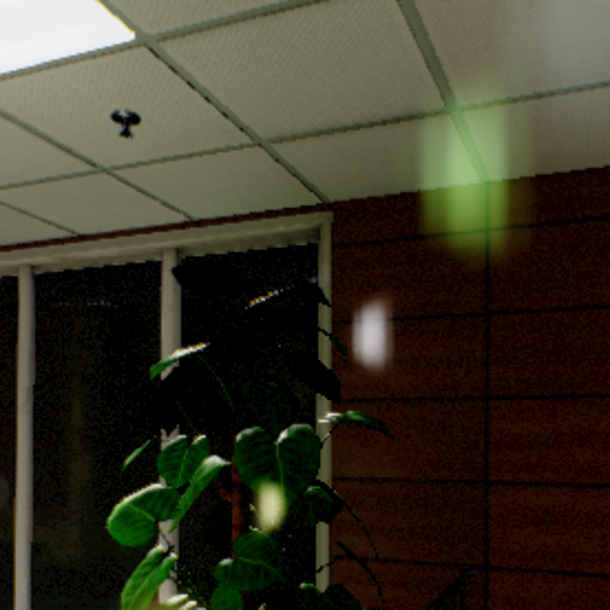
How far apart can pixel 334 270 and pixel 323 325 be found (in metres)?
0.37

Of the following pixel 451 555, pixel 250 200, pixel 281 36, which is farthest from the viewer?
pixel 250 200

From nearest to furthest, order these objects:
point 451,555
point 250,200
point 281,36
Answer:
point 281,36, point 451,555, point 250,200

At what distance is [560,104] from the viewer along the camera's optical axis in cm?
345

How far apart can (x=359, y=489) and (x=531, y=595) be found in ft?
3.94

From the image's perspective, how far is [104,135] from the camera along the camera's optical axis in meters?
3.84

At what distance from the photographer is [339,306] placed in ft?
15.2

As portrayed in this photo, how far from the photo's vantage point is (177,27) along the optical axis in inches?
114

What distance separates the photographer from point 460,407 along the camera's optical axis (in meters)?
4.20

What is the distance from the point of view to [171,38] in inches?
118

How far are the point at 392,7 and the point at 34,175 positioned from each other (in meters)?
2.52

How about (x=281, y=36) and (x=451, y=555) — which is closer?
(x=281, y=36)

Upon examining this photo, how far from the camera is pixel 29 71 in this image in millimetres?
3263

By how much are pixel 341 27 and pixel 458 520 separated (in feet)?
8.89

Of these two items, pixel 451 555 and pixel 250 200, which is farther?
pixel 250 200

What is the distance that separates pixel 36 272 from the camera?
592 cm

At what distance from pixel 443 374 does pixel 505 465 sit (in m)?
0.66

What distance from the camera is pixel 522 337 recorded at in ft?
13.6

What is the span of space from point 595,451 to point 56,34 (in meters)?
3.30

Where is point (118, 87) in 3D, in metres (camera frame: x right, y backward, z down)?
(-0.82, -3.35, -0.91)

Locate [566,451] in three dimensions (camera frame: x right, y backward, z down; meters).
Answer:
(1.50, -3.92, 0.86)

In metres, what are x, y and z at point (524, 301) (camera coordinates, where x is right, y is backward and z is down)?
(1.29, -4.18, 0.02)
